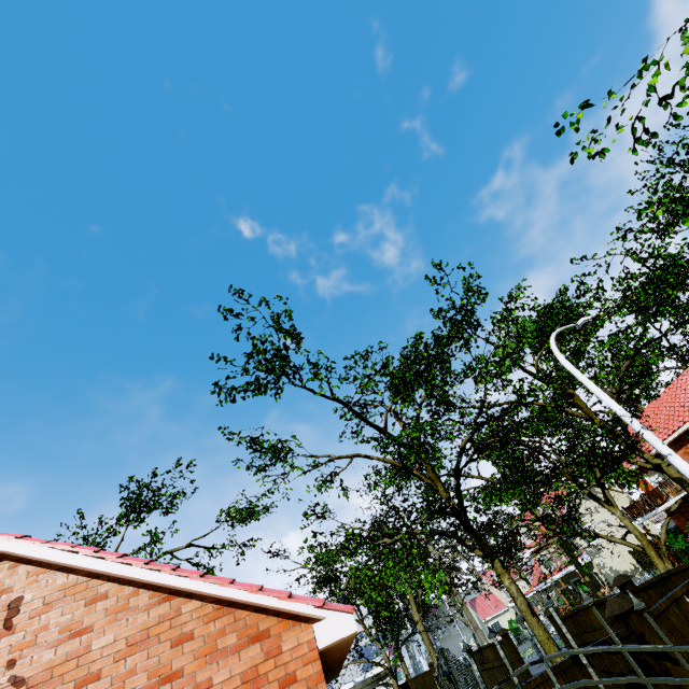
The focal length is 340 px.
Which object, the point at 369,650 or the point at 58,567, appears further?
the point at 369,650

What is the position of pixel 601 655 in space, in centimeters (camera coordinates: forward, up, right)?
(329, -297, 246)

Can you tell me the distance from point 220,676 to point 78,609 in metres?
2.53

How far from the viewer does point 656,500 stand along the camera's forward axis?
24.0m

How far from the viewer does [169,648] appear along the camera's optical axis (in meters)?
5.14

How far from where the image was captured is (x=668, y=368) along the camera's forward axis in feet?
206

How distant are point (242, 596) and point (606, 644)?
15.5 ft

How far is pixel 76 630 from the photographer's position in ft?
17.2

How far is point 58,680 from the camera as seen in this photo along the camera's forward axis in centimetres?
485

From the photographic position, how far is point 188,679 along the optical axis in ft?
16.1

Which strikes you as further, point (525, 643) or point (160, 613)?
point (525, 643)

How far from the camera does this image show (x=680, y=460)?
800cm

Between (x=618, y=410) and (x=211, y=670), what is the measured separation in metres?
10.4

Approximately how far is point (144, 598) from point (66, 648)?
1.08 meters

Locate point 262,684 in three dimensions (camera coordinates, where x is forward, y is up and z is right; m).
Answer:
(4.91, -4.84, -1.17)

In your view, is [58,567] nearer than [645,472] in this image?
Yes

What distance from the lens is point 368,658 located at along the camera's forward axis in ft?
63.3

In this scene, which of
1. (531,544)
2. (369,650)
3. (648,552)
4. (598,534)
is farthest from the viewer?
(531,544)

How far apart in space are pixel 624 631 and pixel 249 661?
4.86 metres

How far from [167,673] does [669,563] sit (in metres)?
11.2

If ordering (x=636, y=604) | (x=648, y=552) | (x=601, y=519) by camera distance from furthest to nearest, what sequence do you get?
(x=601, y=519) > (x=648, y=552) > (x=636, y=604)

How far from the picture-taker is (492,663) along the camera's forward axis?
11539 millimetres

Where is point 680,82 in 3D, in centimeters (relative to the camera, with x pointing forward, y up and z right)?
(390, 297, 381)
